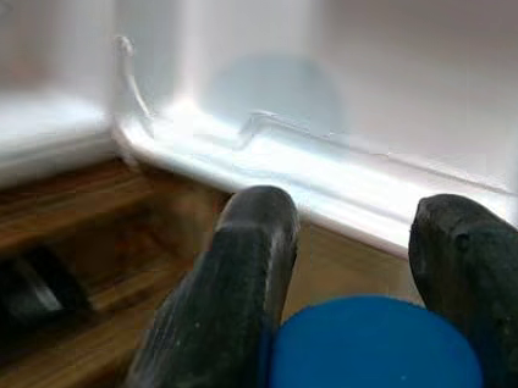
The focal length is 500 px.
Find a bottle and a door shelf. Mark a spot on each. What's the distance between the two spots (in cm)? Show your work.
Bottle: at (374, 381), depth: about 6.1 cm
Door shelf: at (323, 167), depth: about 35.5 cm
Offset across the image: about 2.6 cm
Depth offset = 35.5 - 6.1 = 29.4 cm
Straight-line distance = sqrt(offset across the image^2 + depth offset^2) = sqrt(2.6^2 + 29.4^2) = 29.5 cm
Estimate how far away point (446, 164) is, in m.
0.33
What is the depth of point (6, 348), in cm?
48.0
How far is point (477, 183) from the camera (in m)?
0.32
